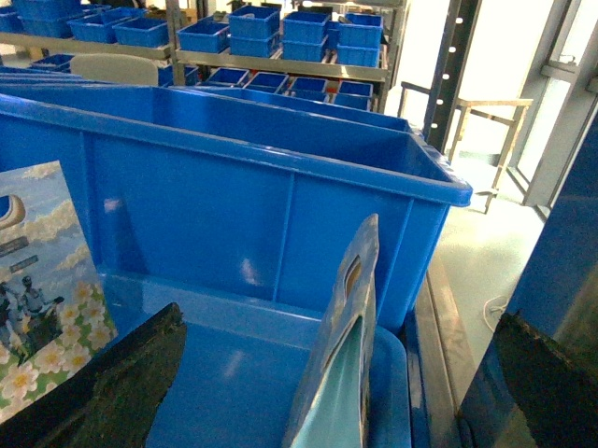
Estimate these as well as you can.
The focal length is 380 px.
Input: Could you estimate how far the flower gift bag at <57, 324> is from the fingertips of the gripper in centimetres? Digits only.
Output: 26.4
